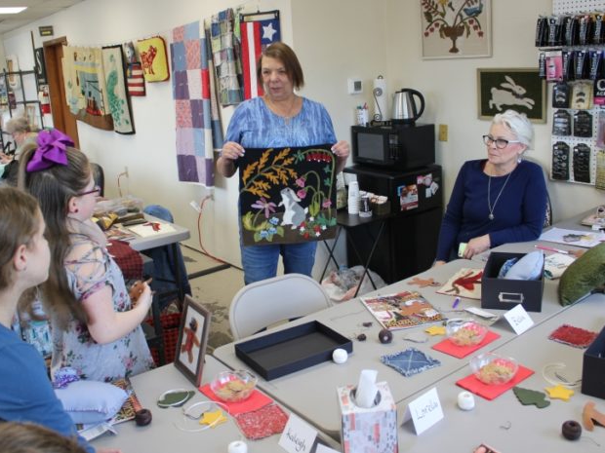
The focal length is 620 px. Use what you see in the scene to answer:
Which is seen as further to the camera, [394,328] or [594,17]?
[594,17]

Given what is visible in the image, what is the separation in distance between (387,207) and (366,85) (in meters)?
0.97

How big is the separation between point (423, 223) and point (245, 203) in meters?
1.66

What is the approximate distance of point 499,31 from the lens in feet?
12.3

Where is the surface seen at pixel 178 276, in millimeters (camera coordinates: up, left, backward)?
(-297, 744, -3695)

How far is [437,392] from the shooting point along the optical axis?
165cm

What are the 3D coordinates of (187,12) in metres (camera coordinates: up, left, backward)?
(1.78, 0.95, -5.12)

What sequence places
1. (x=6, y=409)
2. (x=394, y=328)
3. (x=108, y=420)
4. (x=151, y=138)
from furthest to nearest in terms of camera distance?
(x=151, y=138) → (x=394, y=328) → (x=108, y=420) → (x=6, y=409)

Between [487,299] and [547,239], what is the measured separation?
0.90 metres

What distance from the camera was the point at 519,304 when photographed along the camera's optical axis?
2.11 metres

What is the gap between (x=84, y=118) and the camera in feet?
25.2

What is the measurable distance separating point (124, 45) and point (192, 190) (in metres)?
1.80

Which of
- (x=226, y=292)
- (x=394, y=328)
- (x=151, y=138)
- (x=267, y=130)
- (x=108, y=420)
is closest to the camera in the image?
(x=108, y=420)

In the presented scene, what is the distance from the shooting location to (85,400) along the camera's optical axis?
155 centimetres

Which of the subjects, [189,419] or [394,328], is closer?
[189,419]

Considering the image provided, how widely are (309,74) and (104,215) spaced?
1.60m

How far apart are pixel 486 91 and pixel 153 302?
2401mm

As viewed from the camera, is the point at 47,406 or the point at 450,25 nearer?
the point at 47,406

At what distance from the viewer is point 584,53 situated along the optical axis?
318cm

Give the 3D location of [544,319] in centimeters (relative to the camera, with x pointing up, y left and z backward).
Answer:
(-31, -81, -207)

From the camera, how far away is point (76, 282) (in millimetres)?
1771

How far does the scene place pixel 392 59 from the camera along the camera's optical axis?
14.5ft

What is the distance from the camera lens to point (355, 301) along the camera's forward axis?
231 centimetres
